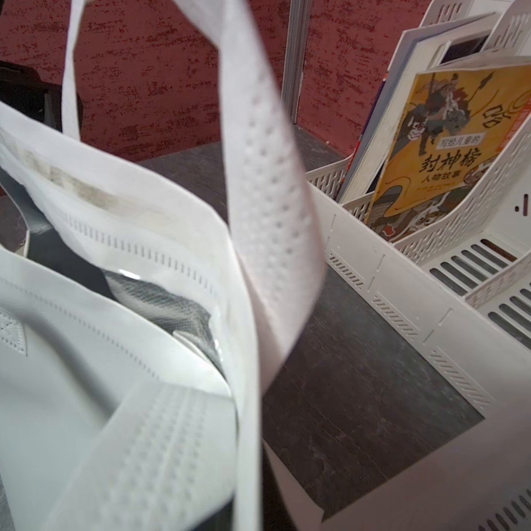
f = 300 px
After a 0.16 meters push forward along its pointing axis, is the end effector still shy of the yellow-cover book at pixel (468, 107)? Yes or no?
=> Yes
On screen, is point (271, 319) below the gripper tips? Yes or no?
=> No.
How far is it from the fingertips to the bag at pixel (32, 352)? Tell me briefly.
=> Something like 0.097 meters.
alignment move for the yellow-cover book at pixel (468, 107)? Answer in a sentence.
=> Shift it 0.237 meters right and 0.082 meters up.
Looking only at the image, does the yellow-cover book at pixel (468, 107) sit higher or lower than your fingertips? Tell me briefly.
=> In the image, the yellow-cover book at pixel (468, 107) appears higher than the fingertips.
